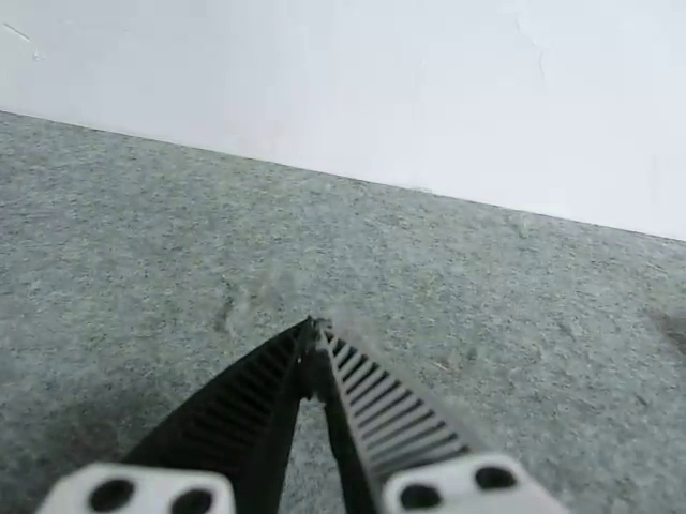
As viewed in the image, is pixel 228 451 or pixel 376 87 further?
pixel 376 87

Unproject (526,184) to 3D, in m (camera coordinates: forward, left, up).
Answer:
(0.438, -0.167, 0.066)

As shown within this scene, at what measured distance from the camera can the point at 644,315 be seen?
13.54 inches

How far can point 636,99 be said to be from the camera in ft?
1.278

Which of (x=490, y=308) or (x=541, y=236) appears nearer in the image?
(x=490, y=308)

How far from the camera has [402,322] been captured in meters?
0.299

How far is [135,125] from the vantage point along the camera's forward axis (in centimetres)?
45.1

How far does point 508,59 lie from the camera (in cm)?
38.3

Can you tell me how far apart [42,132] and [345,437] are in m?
0.460

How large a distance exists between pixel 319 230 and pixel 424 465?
0.298m

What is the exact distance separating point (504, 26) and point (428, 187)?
0.144 meters

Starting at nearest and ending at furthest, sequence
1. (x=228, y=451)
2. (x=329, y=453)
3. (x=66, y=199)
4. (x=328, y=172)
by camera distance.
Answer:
(x=228, y=451)
(x=329, y=453)
(x=66, y=199)
(x=328, y=172)

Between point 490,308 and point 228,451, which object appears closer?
point 228,451

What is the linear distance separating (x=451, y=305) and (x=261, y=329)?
0.127m

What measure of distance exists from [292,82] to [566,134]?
0.237 metres

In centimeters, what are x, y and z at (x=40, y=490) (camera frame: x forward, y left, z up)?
(18.7, 11.8, -9.1)

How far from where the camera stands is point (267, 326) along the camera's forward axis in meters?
0.278

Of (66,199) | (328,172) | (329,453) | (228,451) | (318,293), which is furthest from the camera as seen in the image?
(328,172)

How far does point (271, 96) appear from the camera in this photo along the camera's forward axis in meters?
0.421

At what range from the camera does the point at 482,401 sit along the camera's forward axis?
0.845ft

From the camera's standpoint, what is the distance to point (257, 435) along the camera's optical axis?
0.089 metres

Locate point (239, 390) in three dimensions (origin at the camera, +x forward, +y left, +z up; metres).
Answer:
(0.100, 0.021, -0.028)

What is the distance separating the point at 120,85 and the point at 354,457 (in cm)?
44.3
